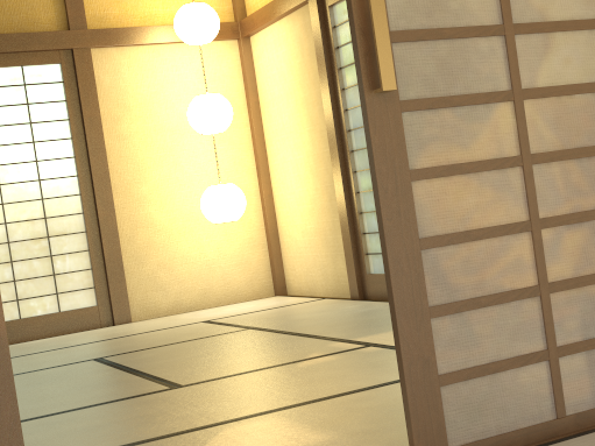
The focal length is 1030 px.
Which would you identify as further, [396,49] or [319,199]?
[319,199]

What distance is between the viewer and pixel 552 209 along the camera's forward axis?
2.84 metres

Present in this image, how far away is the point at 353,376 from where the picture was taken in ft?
14.0

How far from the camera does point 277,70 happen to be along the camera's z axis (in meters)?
8.44

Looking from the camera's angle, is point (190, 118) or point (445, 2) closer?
point (445, 2)

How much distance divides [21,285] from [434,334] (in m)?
6.03

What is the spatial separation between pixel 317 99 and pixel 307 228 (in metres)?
1.10

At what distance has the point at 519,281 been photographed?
9.14ft

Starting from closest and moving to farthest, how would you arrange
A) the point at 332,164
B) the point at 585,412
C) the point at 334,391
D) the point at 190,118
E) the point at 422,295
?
the point at 422,295 < the point at 585,412 < the point at 334,391 < the point at 332,164 < the point at 190,118

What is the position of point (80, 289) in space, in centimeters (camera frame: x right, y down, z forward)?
(-171, 53, 833)

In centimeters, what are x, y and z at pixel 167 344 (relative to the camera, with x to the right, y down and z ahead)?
(-81, 75, 648)

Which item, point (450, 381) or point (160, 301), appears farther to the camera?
point (160, 301)

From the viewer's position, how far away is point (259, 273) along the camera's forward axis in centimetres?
891

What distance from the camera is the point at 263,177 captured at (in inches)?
350

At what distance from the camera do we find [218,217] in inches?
320

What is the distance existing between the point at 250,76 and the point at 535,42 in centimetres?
617

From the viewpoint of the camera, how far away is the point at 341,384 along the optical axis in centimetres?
411

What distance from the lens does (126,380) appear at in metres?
5.17

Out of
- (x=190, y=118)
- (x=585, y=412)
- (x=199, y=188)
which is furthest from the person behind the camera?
(x=199, y=188)

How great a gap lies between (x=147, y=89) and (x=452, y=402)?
633cm

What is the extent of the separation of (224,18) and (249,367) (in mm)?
4640

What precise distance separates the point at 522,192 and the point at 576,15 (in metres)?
0.55

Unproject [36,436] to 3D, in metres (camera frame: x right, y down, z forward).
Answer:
(-1.00, 0.82, 4.03)
